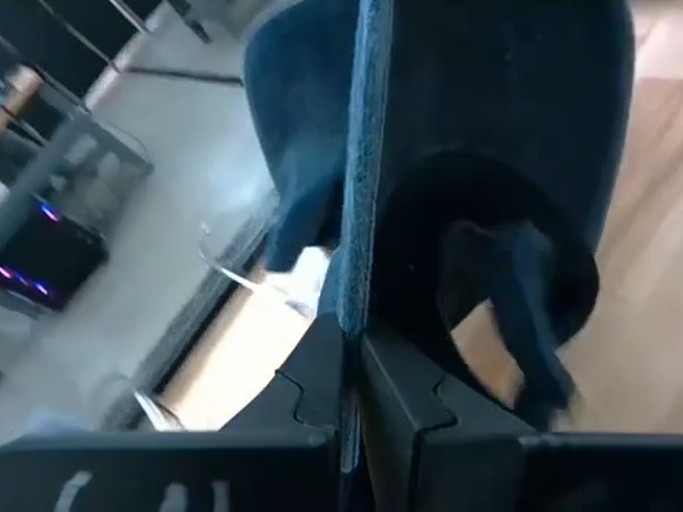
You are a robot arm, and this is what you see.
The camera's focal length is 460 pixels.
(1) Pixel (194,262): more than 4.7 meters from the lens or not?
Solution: no
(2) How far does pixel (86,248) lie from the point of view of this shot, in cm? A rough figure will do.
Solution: approximately 251 centimeters
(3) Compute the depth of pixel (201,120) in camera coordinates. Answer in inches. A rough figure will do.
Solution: approximately 118 inches
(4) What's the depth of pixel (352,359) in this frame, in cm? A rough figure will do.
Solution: approximately 9 centimeters
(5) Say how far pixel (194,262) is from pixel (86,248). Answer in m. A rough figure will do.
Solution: approximately 0.84 meters
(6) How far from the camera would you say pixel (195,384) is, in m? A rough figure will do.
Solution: approximately 0.46 meters
